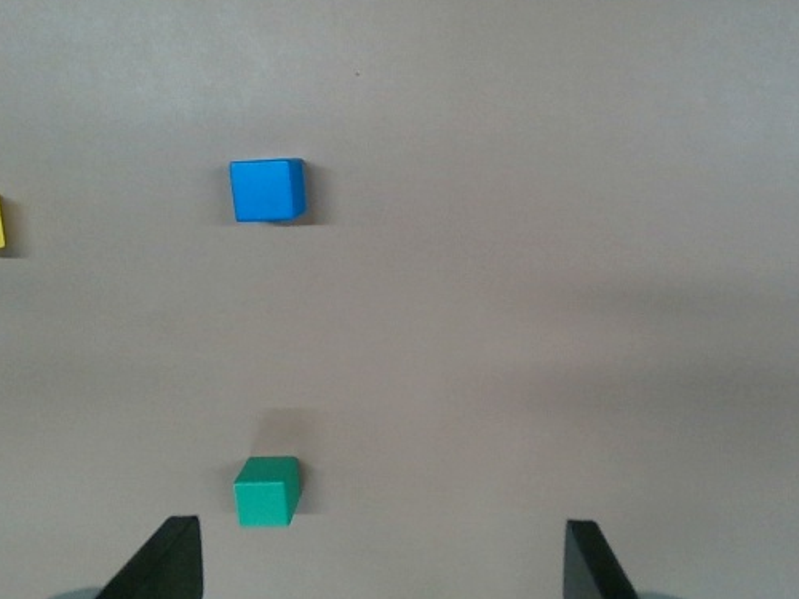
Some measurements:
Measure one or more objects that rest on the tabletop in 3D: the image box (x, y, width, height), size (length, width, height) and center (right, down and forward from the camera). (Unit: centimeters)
1. blue cube: [229, 158, 78, 64], [5.4, 4.8, 5.1], [-10.9, -9.6, 53.7] cm
2. green cube: [233, 457, 67, 70], [5.3, 5.1, 4.6], [-12.8, 18.8, 61.4] cm

